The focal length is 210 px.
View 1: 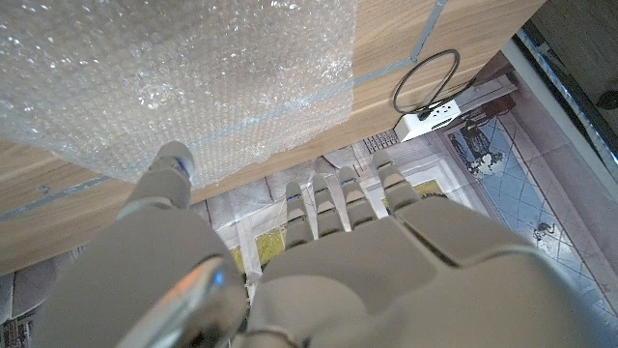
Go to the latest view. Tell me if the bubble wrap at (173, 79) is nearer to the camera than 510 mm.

yes

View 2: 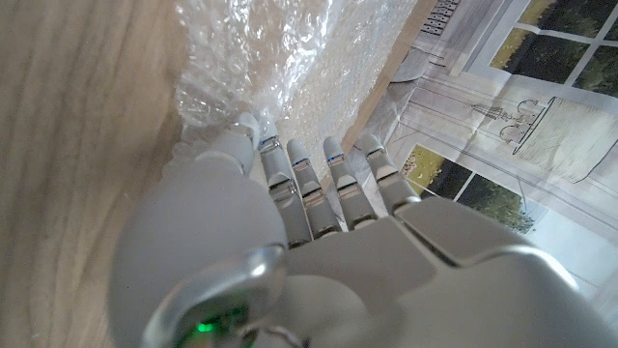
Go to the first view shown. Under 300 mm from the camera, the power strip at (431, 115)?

no

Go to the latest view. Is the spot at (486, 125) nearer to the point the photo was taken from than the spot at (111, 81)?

no

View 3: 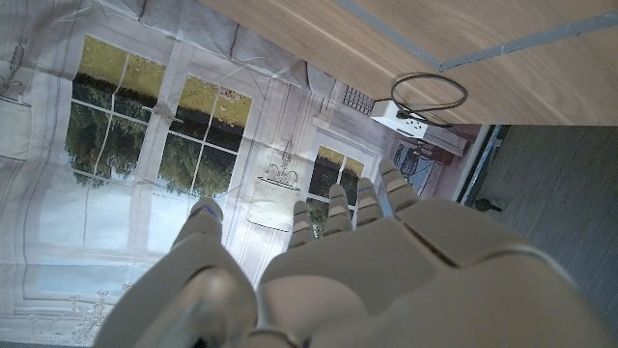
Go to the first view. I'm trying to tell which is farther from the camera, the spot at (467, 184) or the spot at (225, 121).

Of the spot at (467, 184) and the spot at (225, 121), the one with the larger depth is the spot at (467, 184).

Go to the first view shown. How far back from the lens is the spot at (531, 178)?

Relative to the camera, the spot at (531, 178) sits at a depth of 539 mm.

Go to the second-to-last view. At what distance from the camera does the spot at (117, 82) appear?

The depth of the spot at (117, 82) is 99 mm.

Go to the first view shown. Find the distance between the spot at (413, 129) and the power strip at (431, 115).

The spot at (413, 129) and the power strip at (431, 115) sit about 50 mm from each other.

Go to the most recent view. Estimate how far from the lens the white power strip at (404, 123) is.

The white power strip at (404, 123) lies at roughly 564 mm from the camera.

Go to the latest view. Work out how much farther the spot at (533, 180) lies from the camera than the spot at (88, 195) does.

How much farther the spot at (533, 180) is than the spot at (88, 195) from the camera: 826 mm.

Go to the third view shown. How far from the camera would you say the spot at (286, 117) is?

Measured from the camera, the spot at (286, 117) is 526 mm away.

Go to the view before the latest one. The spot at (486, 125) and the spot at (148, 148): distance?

A straight line from the spot at (486, 125) to the spot at (148, 148) would be 563 mm long.

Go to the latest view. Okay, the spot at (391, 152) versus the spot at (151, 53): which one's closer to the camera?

The spot at (391, 152) and the spot at (151, 53) differ in depth, and the closer of them is the spot at (151, 53).

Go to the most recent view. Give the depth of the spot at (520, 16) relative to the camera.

The distance between the lens and the spot at (520, 16) is 206 mm.

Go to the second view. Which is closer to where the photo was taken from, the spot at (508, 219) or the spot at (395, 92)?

Of the two, the spot at (508, 219) and the spot at (395, 92), the one nearest the camera is the spot at (508, 219).

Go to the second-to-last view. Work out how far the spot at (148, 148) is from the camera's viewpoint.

In camera coordinates, the spot at (148, 148) has a depth of 126 mm.

